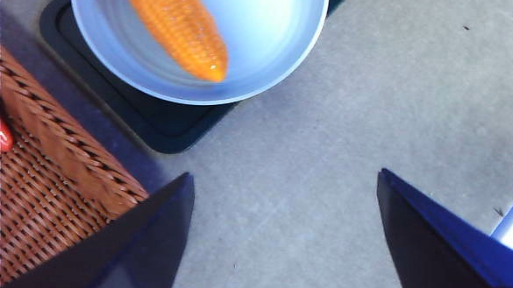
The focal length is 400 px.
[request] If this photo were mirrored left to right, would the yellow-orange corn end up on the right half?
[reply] yes
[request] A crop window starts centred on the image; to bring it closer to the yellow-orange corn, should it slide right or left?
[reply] left
